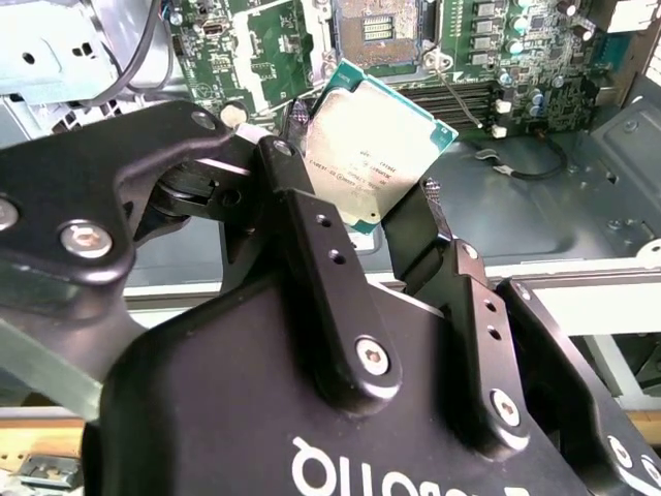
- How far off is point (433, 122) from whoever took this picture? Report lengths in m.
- 0.138 m
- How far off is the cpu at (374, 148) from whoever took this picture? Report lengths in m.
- 0.142 m
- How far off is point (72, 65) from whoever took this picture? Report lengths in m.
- 0.217 m
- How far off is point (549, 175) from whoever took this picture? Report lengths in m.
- 0.283 m
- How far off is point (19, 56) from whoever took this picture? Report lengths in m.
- 0.214 m
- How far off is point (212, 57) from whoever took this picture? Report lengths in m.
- 0.291 m
